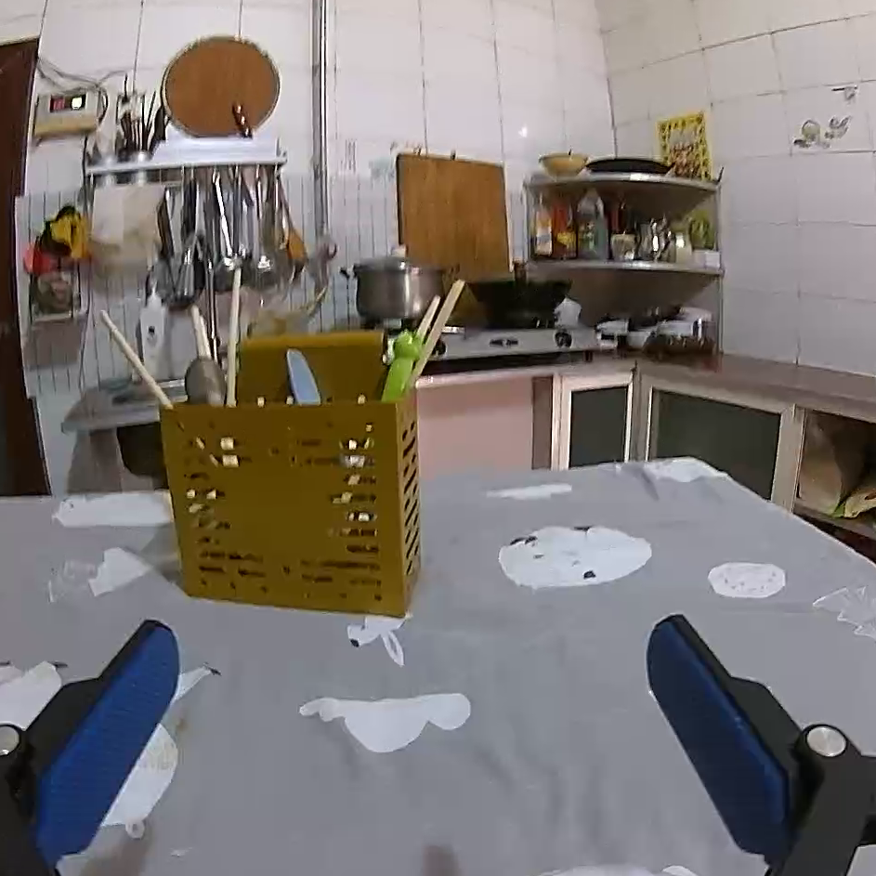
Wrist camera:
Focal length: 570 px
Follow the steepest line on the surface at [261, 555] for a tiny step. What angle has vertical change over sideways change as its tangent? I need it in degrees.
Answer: 88 degrees.
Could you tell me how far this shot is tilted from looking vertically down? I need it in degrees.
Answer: 76 degrees.
